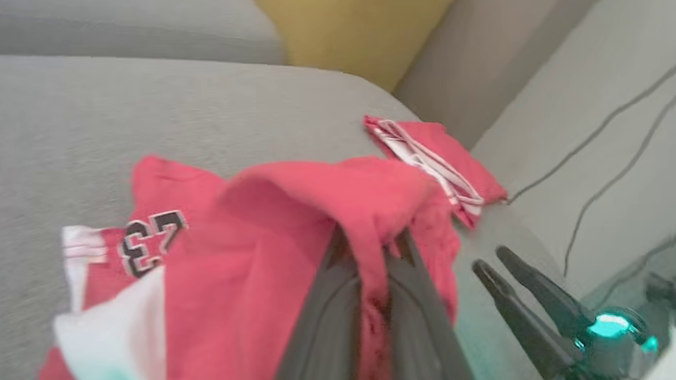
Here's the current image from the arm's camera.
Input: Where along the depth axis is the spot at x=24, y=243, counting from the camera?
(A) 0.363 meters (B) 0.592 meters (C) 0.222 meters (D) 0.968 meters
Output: C
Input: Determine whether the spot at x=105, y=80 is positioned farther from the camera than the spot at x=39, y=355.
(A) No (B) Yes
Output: B
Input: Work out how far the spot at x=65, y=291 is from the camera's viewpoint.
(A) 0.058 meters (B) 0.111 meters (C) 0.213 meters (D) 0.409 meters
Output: C
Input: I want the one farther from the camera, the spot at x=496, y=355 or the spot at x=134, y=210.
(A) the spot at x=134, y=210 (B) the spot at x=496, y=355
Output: B
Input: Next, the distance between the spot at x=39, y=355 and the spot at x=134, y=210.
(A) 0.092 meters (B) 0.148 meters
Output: A
